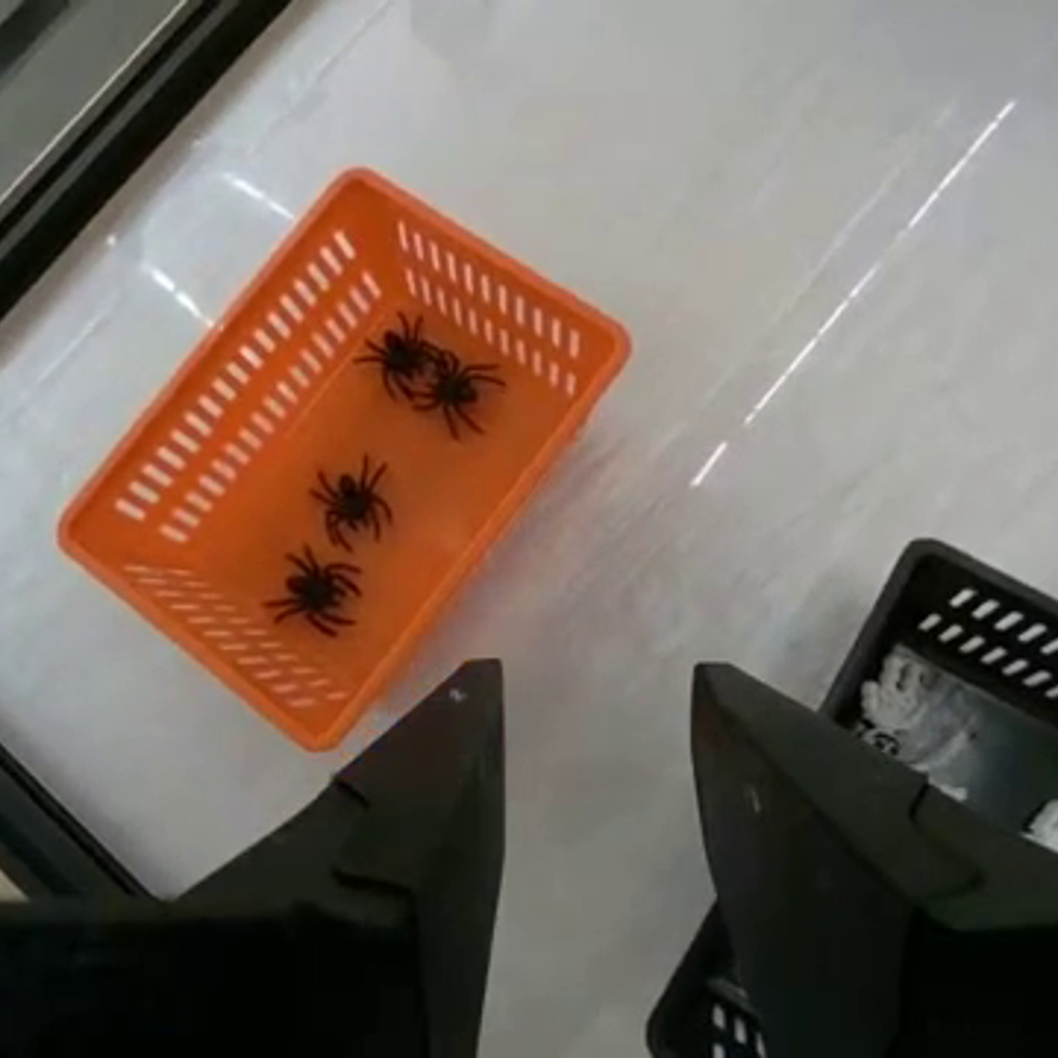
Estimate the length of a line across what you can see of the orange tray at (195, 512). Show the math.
True size ~ 15.0 cm
Edge pixels: (186, 647), (498, 253)
Size in the image = sqrt((498 - 186)**2 + (647 - 253)**2) = 503 px
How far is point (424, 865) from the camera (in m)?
0.062
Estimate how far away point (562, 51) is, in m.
0.371
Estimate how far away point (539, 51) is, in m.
0.372
